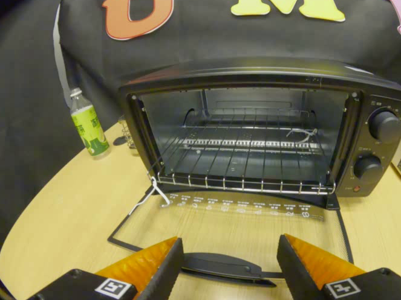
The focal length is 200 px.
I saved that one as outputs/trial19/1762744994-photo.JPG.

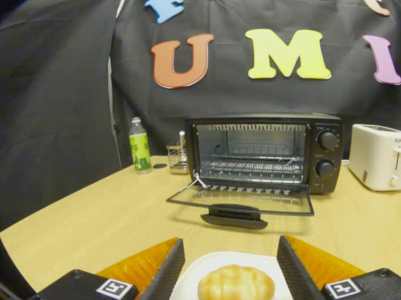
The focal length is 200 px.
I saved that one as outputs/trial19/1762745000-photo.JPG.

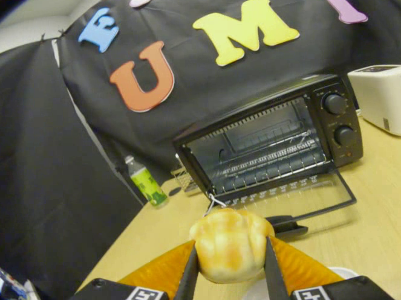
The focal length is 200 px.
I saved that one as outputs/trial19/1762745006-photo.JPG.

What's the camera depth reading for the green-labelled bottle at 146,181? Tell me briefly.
The green-labelled bottle at 146,181 sits about 0.575m away.
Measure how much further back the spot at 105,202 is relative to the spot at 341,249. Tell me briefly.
Roughly 0.664m.
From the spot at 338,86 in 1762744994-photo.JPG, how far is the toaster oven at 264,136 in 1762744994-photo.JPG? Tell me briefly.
Just about 0.198m.
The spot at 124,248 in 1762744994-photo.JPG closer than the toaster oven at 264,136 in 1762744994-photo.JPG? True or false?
True.
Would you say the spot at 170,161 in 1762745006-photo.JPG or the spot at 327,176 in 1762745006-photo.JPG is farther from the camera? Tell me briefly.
It's the spot at 170,161 in 1762745006-photo.JPG.
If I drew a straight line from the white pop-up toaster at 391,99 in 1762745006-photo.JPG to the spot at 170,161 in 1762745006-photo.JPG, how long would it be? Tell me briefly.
Just about 0.805m.
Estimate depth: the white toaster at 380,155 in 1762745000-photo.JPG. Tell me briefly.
Roughly 0.296m from the viewpoint.
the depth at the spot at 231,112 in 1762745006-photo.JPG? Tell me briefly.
0.325m or so.
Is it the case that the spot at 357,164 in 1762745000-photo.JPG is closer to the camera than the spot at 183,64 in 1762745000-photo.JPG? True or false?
True.
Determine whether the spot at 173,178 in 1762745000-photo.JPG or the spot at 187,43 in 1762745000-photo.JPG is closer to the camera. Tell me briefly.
The spot at 173,178 in 1762745000-photo.JPG is closer.
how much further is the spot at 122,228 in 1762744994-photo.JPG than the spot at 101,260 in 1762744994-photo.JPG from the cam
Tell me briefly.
Just about 0.050m.
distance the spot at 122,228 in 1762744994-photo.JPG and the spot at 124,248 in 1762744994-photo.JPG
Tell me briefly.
0.042m or so.
